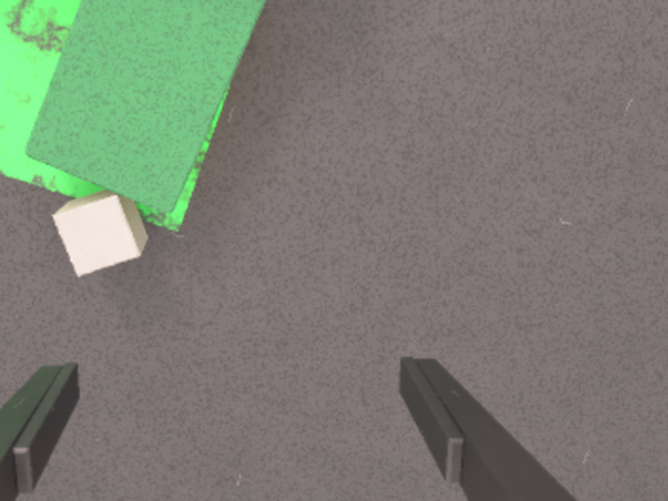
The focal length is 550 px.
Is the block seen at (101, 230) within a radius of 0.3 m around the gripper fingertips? Yes
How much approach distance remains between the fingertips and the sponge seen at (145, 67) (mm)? 111 mm
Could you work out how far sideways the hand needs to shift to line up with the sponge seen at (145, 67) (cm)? Left: 3.5 cm
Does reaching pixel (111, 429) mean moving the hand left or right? Left
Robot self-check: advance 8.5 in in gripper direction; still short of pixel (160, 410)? No
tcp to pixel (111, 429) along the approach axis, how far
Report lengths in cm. 14.0 cm
